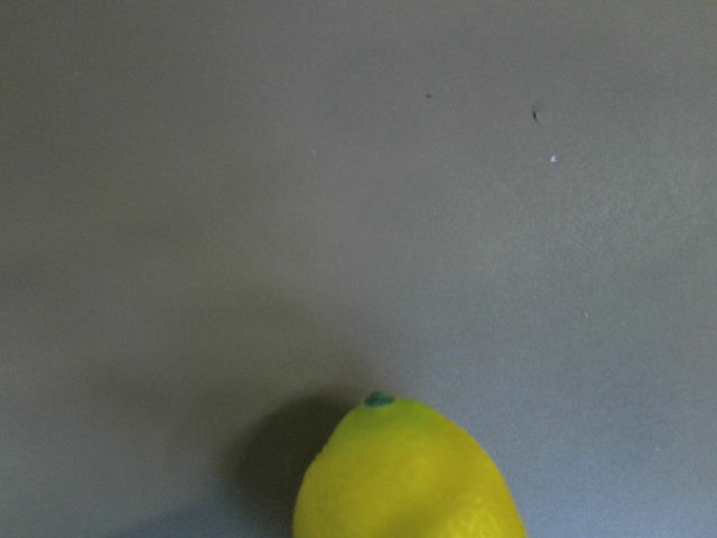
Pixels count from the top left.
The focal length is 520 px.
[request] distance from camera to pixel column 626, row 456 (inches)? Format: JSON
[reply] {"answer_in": 7.2}
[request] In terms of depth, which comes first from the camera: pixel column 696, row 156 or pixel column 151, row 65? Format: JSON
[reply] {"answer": "pixel column 151, row 65"}
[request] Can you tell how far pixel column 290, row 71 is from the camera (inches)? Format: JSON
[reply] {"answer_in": 6.5}
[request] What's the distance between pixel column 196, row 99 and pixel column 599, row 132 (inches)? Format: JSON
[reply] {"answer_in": 5.4}
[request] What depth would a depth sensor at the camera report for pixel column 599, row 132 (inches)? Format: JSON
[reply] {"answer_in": 7.2}
